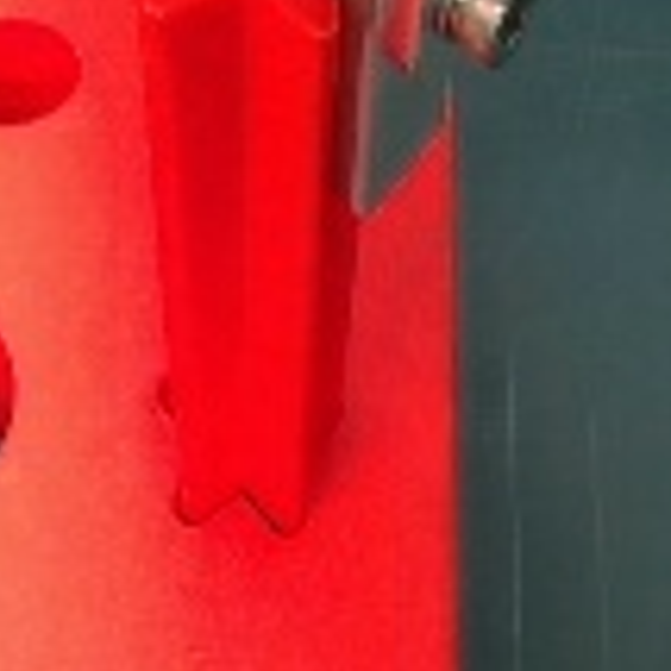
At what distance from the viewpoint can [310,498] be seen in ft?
0.631

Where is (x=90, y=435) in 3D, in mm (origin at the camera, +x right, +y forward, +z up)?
(-51, 200, -15)

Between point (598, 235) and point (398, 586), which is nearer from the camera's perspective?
point (398, 586)

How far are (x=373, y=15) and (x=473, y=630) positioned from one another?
156 mm

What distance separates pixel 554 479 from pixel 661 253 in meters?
0.066

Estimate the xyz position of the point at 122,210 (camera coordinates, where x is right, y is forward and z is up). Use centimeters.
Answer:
(-4.9, 22.1, 2.2)

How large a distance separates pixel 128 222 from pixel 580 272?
0.435ft

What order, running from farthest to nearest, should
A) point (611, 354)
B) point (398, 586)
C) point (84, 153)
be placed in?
point (611, 354), point (84, 153), point (398, 586)

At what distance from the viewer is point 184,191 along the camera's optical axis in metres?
0.136

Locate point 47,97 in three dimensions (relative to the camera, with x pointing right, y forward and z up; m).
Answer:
(-0.076, 0.251, 0.047)

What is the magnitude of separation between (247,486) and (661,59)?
193 mm

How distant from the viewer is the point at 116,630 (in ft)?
0.609

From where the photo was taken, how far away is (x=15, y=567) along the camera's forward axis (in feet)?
0.618

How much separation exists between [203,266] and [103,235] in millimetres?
78

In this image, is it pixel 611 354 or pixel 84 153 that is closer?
pixel 84 153

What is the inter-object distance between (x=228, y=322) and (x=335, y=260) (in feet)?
0.070

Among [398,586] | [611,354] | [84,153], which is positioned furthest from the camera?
[611,354]

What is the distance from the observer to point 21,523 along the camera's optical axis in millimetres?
192

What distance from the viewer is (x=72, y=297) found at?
0.694 feet

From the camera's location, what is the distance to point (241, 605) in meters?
0.189

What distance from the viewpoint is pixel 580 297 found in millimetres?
280

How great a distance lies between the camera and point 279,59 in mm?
121
